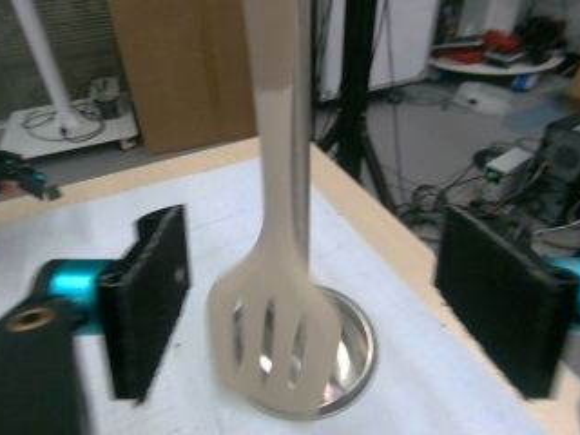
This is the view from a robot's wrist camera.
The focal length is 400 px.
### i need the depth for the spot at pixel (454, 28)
2.633 metres

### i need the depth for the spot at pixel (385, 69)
2.291 metres

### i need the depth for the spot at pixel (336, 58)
1.898 metres

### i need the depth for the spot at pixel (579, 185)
1.317 metres

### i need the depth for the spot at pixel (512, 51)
2.341 metres

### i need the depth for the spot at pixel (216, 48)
1.844 metres

